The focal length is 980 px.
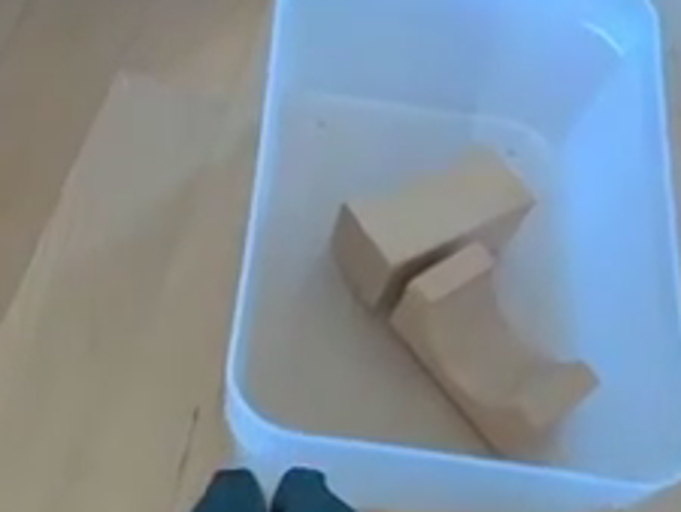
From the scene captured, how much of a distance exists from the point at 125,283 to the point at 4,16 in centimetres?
14.6

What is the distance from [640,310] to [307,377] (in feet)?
0.355

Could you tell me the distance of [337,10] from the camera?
37.7cm

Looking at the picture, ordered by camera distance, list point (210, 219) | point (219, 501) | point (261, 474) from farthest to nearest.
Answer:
point (210, 219), point (261, 474), point (219, 501)

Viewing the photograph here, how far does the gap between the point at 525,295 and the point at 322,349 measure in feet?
0.258

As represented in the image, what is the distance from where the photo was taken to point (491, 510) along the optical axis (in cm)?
30.6

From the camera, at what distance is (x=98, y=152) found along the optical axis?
1.263ft

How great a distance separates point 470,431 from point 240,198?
0.125 m

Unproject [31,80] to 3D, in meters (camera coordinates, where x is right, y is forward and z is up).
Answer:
(-0.128, 0.400, 0.073)

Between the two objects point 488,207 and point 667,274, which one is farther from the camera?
point 488,207

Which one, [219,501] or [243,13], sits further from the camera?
[243,13]

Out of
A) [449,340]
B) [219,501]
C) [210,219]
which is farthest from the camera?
[210,219]

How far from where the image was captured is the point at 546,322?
1.212 feet

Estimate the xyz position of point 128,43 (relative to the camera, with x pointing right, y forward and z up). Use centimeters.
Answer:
(-9.1, 42.0, 9.0)

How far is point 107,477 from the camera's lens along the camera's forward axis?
0.308 m

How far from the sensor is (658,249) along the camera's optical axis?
32.7 centimetres

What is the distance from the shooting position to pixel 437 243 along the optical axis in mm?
345

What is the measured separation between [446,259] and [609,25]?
102mm

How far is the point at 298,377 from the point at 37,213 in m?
0.117

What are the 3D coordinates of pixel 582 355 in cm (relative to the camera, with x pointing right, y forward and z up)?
(8.2, 35.8, -3.6)

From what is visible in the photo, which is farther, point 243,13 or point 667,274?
point 243,13

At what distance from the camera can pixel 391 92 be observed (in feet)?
1.342

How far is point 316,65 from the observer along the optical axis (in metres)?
0.401
